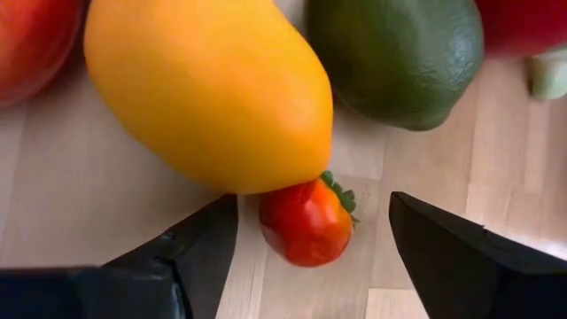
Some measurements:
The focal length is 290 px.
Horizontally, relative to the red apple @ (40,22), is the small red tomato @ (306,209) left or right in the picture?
right
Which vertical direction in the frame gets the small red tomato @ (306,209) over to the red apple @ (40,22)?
up
